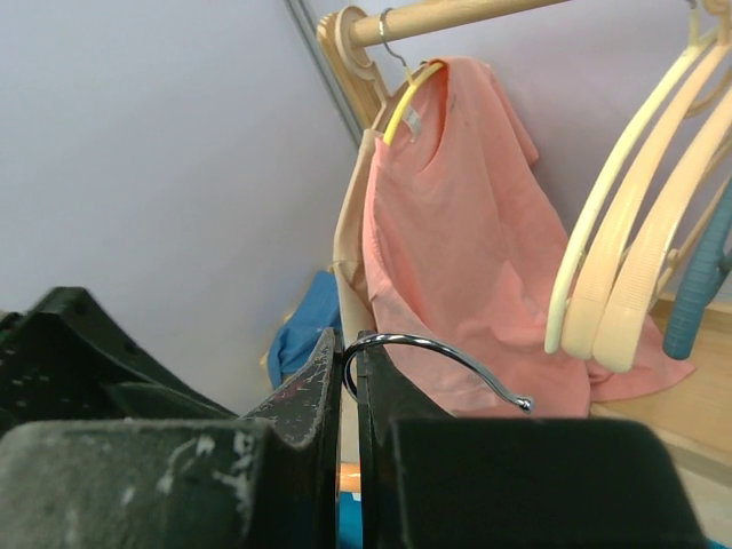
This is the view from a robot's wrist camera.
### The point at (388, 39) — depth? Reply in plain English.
It's 46.5 centimetres away.

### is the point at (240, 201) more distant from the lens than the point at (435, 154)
yes

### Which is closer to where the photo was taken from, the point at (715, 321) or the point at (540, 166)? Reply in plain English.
Should be the point at (715, 321).

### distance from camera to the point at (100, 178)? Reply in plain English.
That's 68.8 centimetres.

